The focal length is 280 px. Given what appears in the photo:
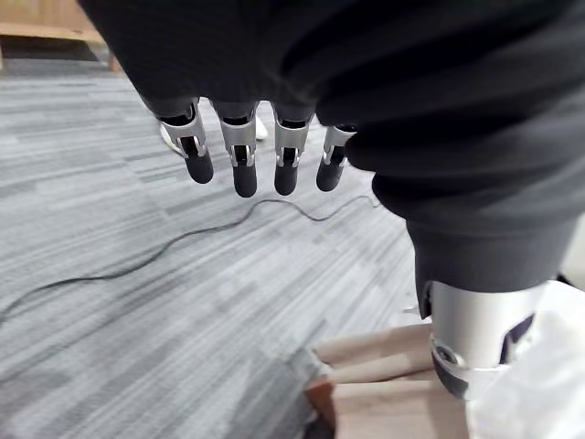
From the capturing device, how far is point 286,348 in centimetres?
73.9

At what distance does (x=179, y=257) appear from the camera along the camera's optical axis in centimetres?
74.9

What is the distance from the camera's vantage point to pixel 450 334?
0.352 ft

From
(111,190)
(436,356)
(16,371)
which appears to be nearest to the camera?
(436,356)

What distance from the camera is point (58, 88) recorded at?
883 mm

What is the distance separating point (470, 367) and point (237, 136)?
0.153 metres

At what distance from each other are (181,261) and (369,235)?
766 mm

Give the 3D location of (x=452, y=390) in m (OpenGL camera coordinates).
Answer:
(0.075, -0.079, -0.136)

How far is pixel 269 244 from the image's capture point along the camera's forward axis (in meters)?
0.912

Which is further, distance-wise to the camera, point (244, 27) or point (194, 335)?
point (194, 335)

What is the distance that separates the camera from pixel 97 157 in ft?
2.650

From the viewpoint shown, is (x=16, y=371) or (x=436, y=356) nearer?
(x=436, y=356)

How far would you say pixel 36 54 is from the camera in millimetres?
918

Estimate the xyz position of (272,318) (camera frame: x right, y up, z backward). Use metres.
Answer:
(-0.074, -0.251, -0.770)

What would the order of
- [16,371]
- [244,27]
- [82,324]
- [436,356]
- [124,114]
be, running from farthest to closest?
[124,114] > [82,324] > [16,371] > [436,356] > [244,27]

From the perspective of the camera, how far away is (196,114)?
0.127 m

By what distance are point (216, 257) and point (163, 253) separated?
0.137 metres

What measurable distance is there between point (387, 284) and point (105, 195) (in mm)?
969

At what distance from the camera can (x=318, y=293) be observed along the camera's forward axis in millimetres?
892

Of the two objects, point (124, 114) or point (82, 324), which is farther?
point (124, 114)

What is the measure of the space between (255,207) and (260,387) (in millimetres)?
558

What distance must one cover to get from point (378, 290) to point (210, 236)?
2.066 feet

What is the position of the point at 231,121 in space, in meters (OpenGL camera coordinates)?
(-0.033, 0.053, -0.136)
